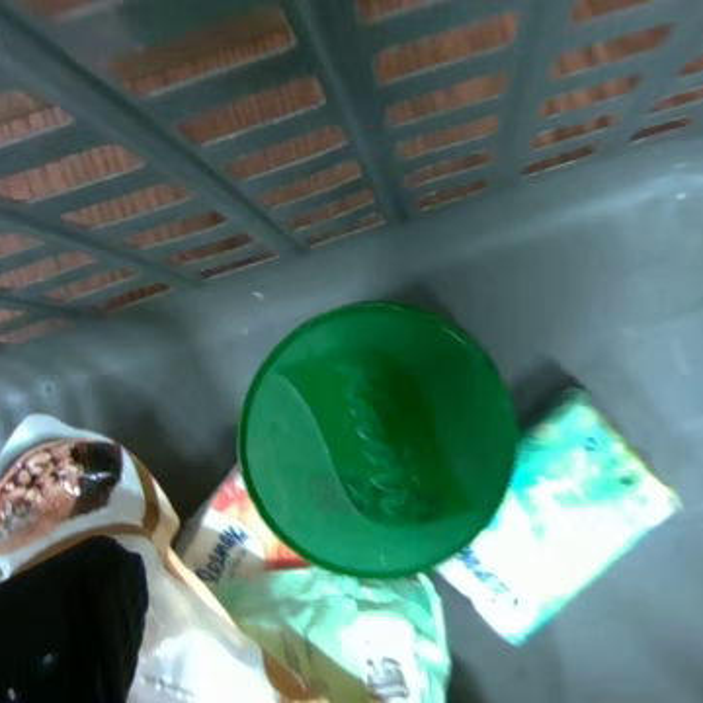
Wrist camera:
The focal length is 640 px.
Say whether the pale green packet at x=584, y=504 is less than 80 mm from the pincer tips.
[1] No
[2] Yes
-> 1
